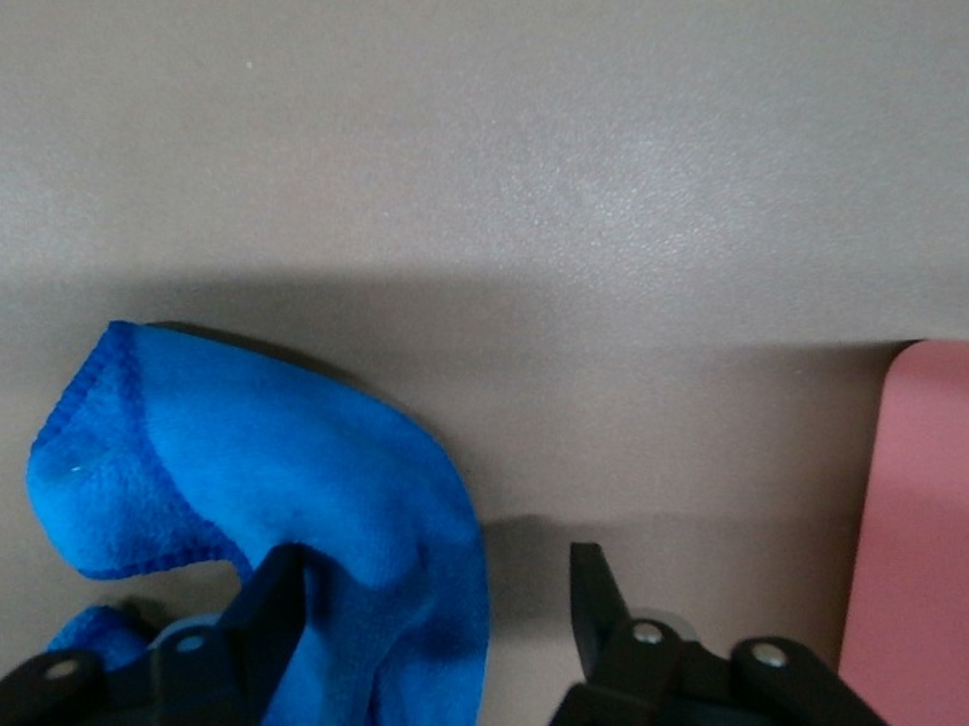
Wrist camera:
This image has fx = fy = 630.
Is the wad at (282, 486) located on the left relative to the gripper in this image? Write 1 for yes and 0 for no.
1
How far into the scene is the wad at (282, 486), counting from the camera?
approx. 5.5 inches
